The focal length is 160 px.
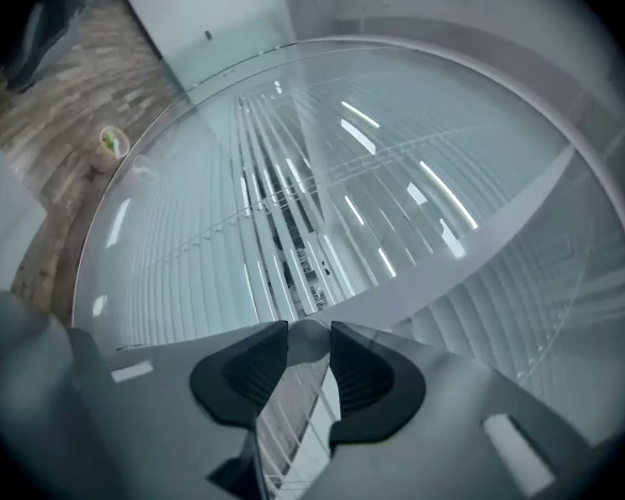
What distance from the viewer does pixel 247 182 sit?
231 millimetres

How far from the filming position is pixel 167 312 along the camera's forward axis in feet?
0.580

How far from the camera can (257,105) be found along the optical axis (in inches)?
14.09

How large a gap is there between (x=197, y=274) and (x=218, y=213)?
94 millimetres

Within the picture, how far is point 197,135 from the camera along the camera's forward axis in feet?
1.226

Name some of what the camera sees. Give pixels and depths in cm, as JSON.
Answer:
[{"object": "small round knob", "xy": [307, 340], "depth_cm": 10.5}]

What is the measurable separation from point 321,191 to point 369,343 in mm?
172

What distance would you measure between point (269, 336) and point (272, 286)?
80mm

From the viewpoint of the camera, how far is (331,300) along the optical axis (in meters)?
0.148

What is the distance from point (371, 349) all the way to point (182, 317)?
0.229 meters

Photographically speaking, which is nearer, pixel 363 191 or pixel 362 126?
pixel 363 191

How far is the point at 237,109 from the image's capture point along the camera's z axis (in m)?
0.381

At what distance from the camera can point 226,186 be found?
240 mm

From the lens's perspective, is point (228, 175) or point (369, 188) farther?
point (228, 175)

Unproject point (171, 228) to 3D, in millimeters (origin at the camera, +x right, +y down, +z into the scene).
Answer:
(-258, -39, 237)

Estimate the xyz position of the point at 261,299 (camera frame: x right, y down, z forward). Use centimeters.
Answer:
(-5.3, 5.2, 16.2)

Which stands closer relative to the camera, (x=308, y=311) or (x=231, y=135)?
(x=308, y=311)

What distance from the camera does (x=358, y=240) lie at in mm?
163
